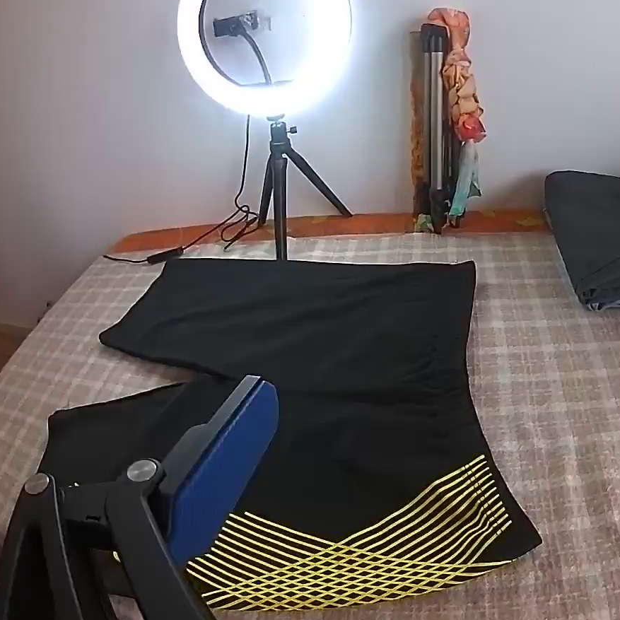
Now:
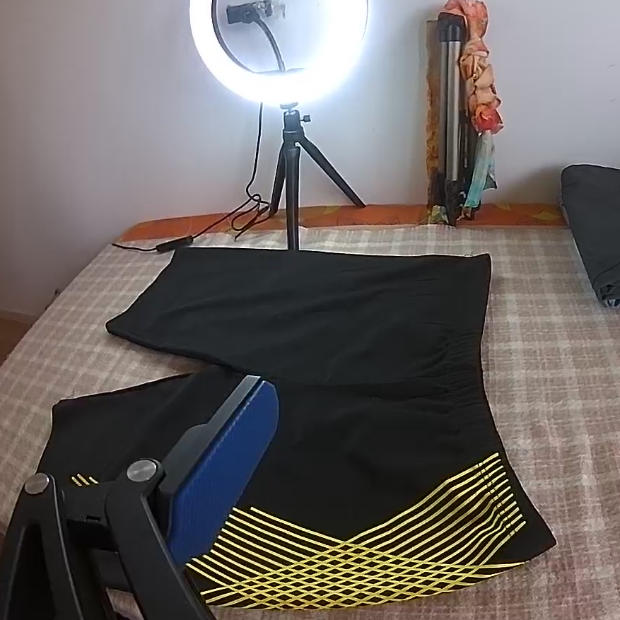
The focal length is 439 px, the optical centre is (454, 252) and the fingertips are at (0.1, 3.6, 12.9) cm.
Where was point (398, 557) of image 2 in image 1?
[388, 557]
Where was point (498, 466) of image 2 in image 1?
[484, 467]
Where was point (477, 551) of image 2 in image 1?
[465, 551]
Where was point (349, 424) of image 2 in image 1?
[339, 429]
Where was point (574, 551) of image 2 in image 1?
[561, 550]
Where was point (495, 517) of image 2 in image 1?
[482, 517]
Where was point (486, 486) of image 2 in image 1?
[472, 487]
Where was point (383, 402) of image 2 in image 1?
[372, 407]
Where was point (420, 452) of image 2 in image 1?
[409, 455]
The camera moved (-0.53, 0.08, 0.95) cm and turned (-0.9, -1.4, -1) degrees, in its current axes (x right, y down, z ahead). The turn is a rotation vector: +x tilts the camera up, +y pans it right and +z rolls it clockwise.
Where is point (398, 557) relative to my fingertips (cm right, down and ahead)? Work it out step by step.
In image 1: (388, 557)
Lens distortion: too large to triangulate
Estimated depth ≈ 25.0 cm
Right of the camera ≈ -3.9 cm
Down from the camera ≈ 21.3 cm
Offset = (right, down, depth) − fingertips = (-3.9, 21.3, 25.0) − (0.1, 3.6, 12.9) = (-4.0, 17.7, 12.1) cm
Between the fingers? no
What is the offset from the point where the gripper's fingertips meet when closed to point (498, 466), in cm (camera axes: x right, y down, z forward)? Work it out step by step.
In image 1: (484, 467)
Lens distortion: too large to triangulate
Estimated depth ≈ 30.6 cm
Right of the camera ≈ 3.4 cm
Down from the camera ≈ 16.4 cm
Offset = (right, down, depth) − fingertips = (3.4, 16.4, 30.6) − (0.1, 3.6, 12.9) = (3.3, 12.8, 17.7) cm
Between the fingers? no
